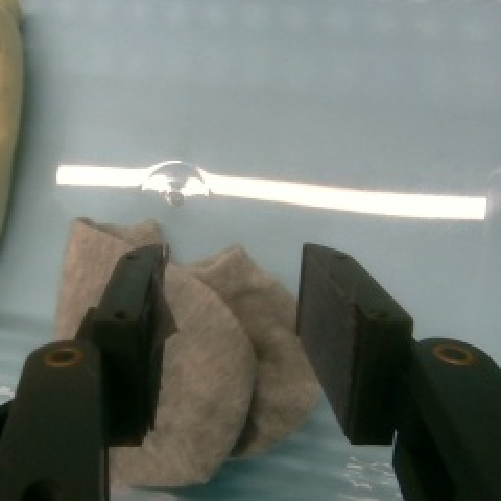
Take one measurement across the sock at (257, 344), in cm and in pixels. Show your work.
Actual size ≈ 6.2 cm
Endpoints: (233, 247), (281, 437)
Size in pixels = √((281 - 233)² + (437 - 247)²) = 196 px
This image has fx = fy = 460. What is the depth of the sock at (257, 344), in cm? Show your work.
Distance = focal length × actual size / size in pixels = 460 × 6.2 / 196 = 14.6 cm
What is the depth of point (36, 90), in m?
0.18
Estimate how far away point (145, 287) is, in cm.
8.7
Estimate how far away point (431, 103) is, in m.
0.15
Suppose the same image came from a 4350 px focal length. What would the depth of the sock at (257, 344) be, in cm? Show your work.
Distance = focal length × actual size / size in pixels = 4350 × 6.2 / 196 = 137.6 cm
